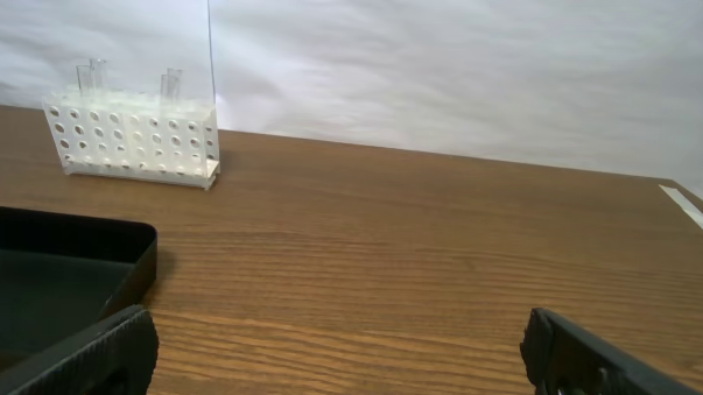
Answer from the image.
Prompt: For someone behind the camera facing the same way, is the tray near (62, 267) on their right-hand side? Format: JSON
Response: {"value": "no"}

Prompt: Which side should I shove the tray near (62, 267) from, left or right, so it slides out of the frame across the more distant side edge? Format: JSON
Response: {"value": "left"}

